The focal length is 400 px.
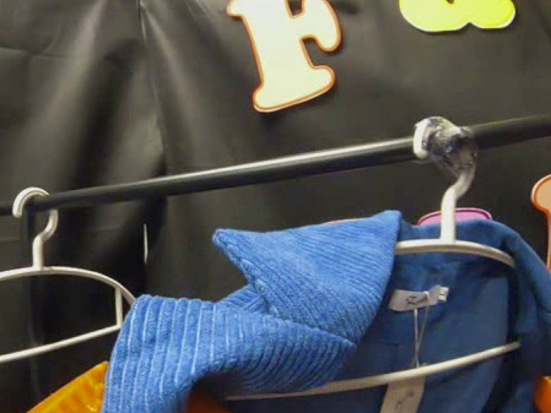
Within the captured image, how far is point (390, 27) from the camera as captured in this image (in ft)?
2.085

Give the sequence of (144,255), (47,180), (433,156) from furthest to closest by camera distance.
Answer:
(144,255) > (47,180) > (433,156)

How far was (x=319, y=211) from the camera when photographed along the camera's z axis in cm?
68.6

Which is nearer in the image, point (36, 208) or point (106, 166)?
point (36, 208)

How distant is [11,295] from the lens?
0.465m

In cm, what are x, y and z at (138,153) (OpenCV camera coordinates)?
(-27.9, -12.4, 76.0)

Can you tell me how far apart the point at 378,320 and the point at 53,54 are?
74.8 cm

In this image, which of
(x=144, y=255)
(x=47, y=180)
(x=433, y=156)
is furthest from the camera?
(x=144, y=255)

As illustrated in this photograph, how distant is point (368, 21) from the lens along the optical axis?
65.3 cm

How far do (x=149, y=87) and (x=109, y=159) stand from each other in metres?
0.268

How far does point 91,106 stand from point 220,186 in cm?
53.8

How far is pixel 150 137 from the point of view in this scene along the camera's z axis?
0.802 m

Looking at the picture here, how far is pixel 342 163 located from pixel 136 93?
2.235ft

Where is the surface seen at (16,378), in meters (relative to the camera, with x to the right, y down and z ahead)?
(-0.357, 0.311, 0.445)

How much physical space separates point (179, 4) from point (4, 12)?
46.1 cm

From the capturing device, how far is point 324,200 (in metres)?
0.684

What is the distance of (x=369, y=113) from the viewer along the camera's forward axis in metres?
0.652

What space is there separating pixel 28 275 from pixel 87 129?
441 mm

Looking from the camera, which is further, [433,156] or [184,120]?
[184,120]

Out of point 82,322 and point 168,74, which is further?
point 168,74

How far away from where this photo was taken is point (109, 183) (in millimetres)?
679

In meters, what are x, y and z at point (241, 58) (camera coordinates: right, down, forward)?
(-0.055, -0.350, 0.773)

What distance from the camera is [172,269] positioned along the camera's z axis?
0.781 m
